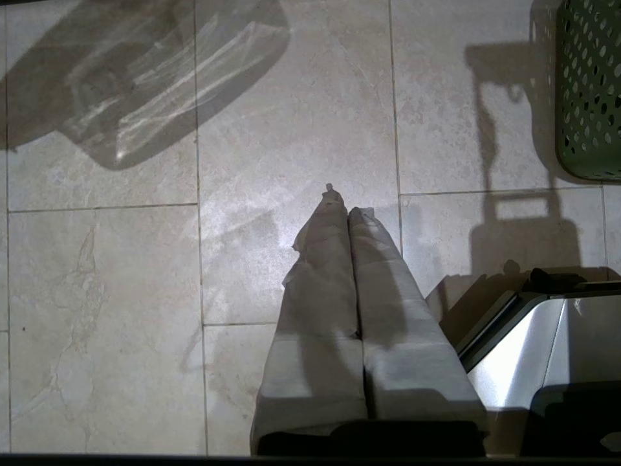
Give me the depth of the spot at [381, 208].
662 millimetres
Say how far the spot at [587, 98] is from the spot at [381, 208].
310 millimetres
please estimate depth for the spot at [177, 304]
661 millimetres
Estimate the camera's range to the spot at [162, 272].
664 millimetres
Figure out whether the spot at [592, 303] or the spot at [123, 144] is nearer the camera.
the spot at [592, 303]
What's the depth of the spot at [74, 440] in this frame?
659 millimetres
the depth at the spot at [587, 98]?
552 millimetres
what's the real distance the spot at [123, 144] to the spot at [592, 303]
672 millimetres
